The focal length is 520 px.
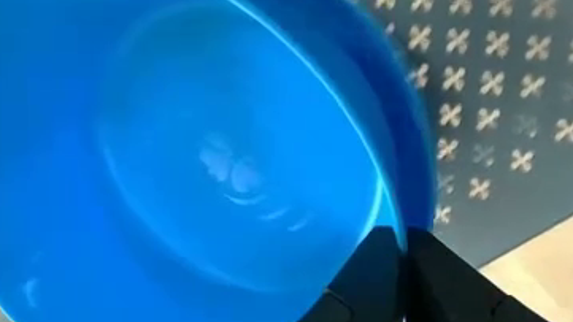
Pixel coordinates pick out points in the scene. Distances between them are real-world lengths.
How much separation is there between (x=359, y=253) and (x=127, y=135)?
91 mm

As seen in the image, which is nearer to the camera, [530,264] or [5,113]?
[5,113]

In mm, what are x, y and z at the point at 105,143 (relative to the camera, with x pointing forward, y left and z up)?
(159, 52, 5)

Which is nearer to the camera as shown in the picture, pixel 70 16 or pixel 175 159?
pixel 70 16

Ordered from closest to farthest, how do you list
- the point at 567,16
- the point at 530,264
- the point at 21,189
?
1. the point at 567,16
2. the point at 21,189
3. the point at 530,264

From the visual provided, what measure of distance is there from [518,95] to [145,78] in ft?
0.345

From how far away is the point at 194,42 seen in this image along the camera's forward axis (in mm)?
139

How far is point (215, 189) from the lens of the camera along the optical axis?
156 millimetres

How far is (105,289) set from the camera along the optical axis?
0.499 feet

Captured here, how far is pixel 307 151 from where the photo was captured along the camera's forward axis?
139mm

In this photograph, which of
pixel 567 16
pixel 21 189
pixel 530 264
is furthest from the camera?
pixel 530 264

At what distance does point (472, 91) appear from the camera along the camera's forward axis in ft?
0.482

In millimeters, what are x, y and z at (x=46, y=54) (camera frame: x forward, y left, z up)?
(137, 58, 26)

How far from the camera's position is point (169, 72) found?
14.6 cm

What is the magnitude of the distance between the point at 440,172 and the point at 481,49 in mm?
40

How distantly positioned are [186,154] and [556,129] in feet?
0.351

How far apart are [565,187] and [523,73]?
3.6cm

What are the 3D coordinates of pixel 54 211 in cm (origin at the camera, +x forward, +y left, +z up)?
(15.3, 6.4, -1.4)

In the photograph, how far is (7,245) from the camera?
14.5 centimetres

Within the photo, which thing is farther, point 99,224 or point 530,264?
point 530,264

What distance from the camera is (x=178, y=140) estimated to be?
15.4 centimetres

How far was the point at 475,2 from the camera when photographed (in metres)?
0.138

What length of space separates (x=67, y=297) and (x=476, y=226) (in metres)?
0.121
